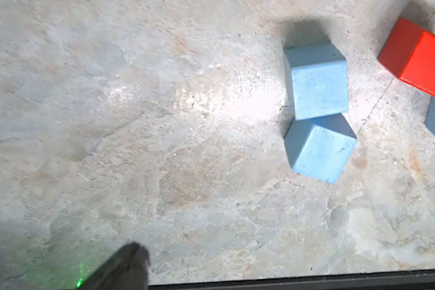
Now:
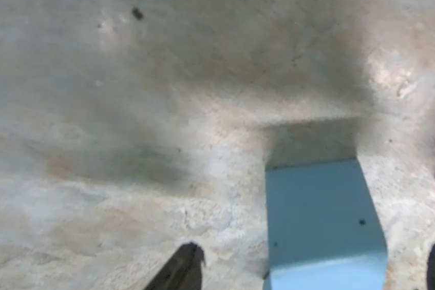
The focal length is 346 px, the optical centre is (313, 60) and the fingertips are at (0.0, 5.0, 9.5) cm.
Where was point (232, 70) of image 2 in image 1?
out of view
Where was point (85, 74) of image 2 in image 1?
out of view
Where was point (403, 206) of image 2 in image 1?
[362, 80]
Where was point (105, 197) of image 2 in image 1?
[200, 67]
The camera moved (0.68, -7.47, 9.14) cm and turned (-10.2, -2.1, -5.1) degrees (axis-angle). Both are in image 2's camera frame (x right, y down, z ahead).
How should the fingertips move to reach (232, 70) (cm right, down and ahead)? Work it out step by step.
Same point in image 1: out of view, so can't triangulate
Depth ≈ 9.0 cm
Right of the camera = (x - centre x) * depth / focal length = (232 - 313) * 9.0 / 346 = -2.1 cm
Down from the camera = (y - centre y) * depth / focal length = (70 - 60) * 9.0 / 346 = 0.3 cm
Offset = (right, down, depth) - fingertips = (-2.1, 0.3, 9.0) - (0.0, 5.0, 9.5) = (-2.1, -4.7, -0.5) cm
Between the fingers? no
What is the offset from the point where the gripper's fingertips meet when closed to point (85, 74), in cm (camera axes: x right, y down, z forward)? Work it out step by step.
Same point in image 1: out of view, so can't triangulate
Depth ≈ 8.4 cm
Right of the camera = (x - centre x) * depth / focal length = (85 - 313) * 8.4 / 346 = -5.5 cm
Down from the camera = (y - centre y) * depth / focal length = (74 - 60) * 8.4 / 346 = 0.3 cm
Offset = (right, down, depth) - fingertips = (-5.5, 0.3, 8.4) - (0.0, 5.0, 9.5) = (-5.5, -4.7, -1.1) cm
Between the fingers? no
